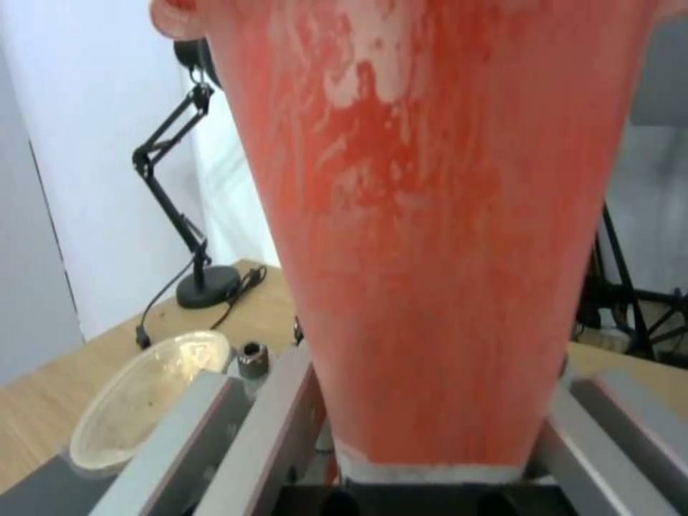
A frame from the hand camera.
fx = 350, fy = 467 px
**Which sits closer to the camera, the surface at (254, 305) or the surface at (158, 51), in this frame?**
The surface at (254, 305).

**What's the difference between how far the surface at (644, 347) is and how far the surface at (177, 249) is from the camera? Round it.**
About 57 cm.

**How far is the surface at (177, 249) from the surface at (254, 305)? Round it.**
About 46 cm.

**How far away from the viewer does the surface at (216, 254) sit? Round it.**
About 108 cm.

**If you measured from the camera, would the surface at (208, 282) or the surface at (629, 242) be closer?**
The surface at (208, 282).

